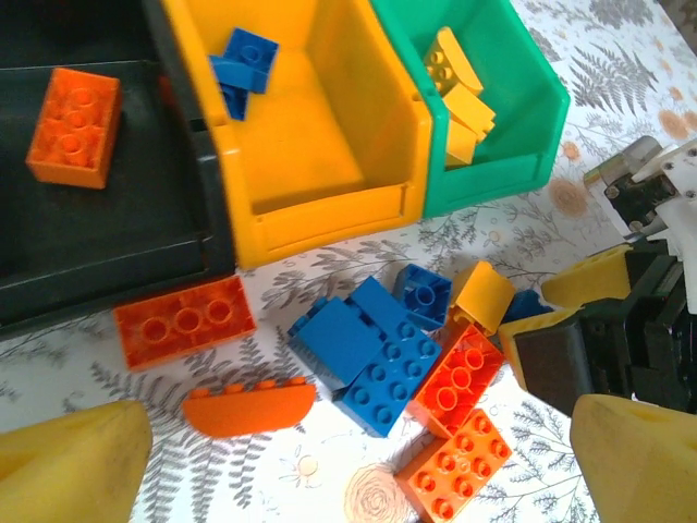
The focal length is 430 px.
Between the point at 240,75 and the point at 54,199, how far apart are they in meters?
0.129

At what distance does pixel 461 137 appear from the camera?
30.3 centimetres

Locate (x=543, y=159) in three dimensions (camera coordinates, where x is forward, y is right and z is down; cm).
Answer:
(30.8, 14.0, -7.5)

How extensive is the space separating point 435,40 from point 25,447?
0.365 metres

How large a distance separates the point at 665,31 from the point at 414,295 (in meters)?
0.561

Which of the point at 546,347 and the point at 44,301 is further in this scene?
the point at 546,347

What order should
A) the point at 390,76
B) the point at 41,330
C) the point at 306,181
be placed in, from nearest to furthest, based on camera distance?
the point at 41,330
the point at 390,76
the point at 306,181

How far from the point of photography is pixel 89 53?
26.2 centimetres

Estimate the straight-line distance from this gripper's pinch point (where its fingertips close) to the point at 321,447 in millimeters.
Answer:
157

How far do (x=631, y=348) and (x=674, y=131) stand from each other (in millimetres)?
403

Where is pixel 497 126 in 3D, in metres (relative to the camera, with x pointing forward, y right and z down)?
(0.339, 0.116, -0.109)

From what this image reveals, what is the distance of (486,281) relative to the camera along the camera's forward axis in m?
0.270

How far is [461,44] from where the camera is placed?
346mm

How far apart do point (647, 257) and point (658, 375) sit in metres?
0.088

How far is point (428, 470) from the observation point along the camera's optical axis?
0.751 feet

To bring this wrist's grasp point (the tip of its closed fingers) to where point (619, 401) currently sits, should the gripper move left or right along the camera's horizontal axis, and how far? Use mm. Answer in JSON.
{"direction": "right", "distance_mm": 52}

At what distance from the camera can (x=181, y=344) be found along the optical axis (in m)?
0.213

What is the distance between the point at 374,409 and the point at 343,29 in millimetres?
237

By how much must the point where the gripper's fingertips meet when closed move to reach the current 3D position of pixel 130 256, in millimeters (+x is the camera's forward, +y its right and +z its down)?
(101, -105, -37)

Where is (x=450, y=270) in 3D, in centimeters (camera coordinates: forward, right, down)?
(30.3, 7.0, 0.6)

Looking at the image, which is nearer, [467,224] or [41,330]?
[41,330]

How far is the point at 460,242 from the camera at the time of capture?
315mm

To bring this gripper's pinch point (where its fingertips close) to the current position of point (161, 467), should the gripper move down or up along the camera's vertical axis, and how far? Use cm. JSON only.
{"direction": "down", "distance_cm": 6.7}

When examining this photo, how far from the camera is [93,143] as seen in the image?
0.235 meters

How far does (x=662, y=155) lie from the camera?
18.3 centimetres

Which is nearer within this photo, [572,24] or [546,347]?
[546,347]

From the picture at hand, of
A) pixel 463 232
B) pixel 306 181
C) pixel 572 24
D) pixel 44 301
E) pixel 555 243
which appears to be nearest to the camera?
pixel 44 301
